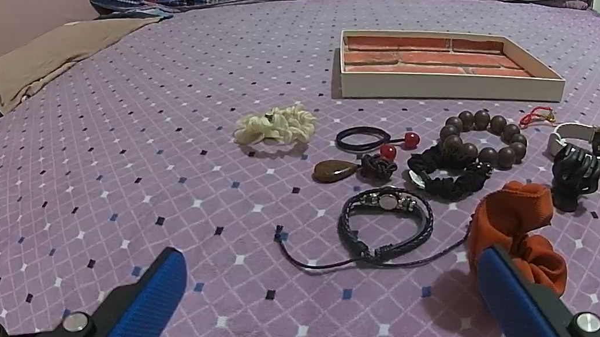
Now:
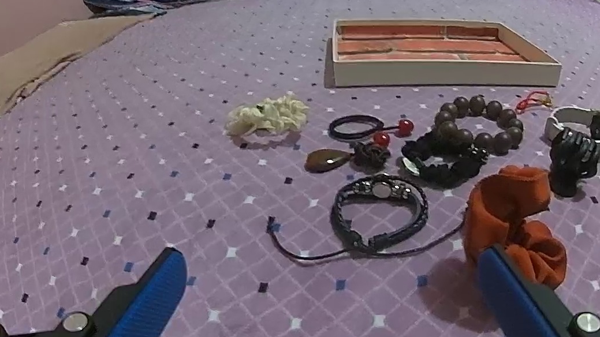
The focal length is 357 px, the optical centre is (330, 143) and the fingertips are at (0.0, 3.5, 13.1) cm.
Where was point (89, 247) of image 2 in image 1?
[96, 250]
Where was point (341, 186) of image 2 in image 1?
[347, 197]
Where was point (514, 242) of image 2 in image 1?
[517, 256]
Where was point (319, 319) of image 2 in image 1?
[325, 327]
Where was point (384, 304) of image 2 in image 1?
[388, 313]
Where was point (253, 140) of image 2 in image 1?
[261, 149]
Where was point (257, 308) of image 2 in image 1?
[265, 315]
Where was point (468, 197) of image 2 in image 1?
[473, 212]
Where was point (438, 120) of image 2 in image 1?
[443, 134]
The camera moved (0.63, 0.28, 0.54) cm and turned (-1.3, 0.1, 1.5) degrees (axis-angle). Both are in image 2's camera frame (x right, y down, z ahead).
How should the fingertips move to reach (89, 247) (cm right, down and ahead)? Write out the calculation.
Same point in image 1: (96, 250)
Lens distortion: too large to triangulate
Depth by eye ≈ 23.4 cm
Right of the camera ≈ -19.7 cm
Down from the camera ≈ 8.5 cm
Offset = (right, down, depth) - fingertips = (-19.7, 8.5, 23.4) - (0.0, 3.5, 13.1) = (-19.7, 5.0, 10.3) cm
If I closed now, would that point be between the fingertips? no
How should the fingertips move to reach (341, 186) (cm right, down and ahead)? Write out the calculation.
Same point in image 1: (347, 197)
Lens distortion: small
Without the rotation = (347, 197) rotated by (1.3, -0.1, -1.5) degrees = (348, 188)
Parallax in x = 348 - 341 = 7 px, too small to triangulate
Depth by eye ≈ 28.6 cm
Right of the camera = (x - centre x) * depth / focal length = (341 - 330) * 28.6 / 357 = 0.9 cm
Down from the camera = (y - centre y) * depth / focal length = (186 - 143) * 28.6 / 357 = 3.4 cm
Offset = (right, down, depth) - fingertips = (0.9, 3.4, 28.6) - (0.0, 3.5, 13.1) = (0.9, -0.1, 15.5) cm
If I closed now, would that point be between the fingertips? no
